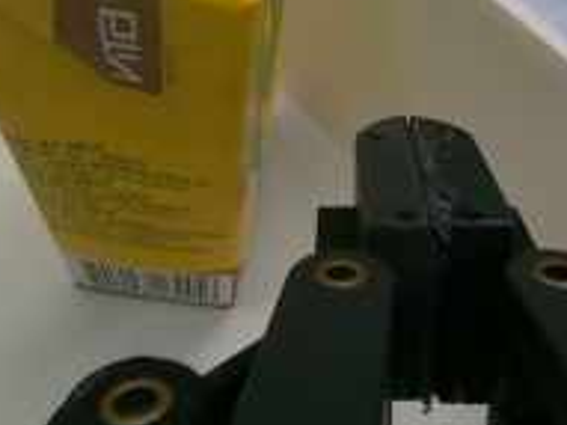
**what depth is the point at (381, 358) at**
around 62mm

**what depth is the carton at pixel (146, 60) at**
around 88mm

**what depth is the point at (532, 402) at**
around 71mm

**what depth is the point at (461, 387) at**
around 85mm

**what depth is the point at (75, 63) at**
around 90mm

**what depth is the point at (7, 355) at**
around 164mm

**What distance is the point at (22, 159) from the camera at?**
around 115mm

